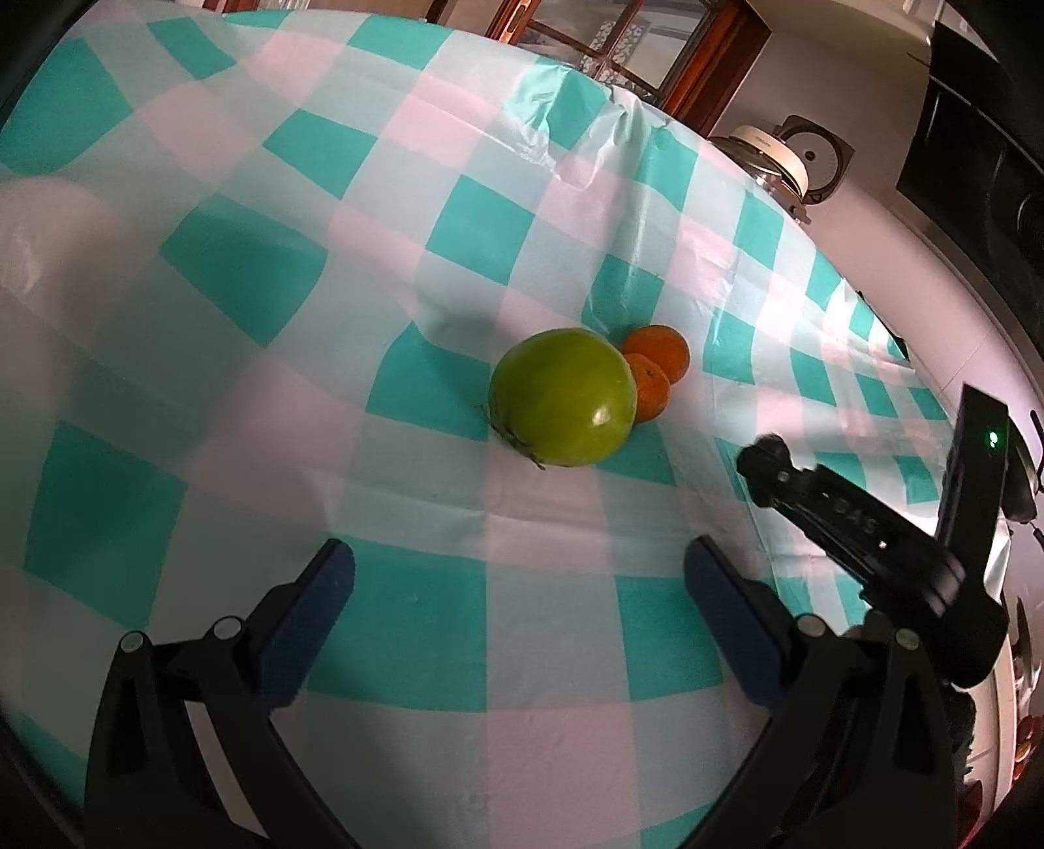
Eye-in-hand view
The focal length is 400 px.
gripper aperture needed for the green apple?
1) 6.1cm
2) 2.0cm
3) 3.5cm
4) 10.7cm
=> 1
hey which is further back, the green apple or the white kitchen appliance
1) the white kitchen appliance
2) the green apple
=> 1
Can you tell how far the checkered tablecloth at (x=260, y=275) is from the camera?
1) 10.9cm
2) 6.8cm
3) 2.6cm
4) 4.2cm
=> 1
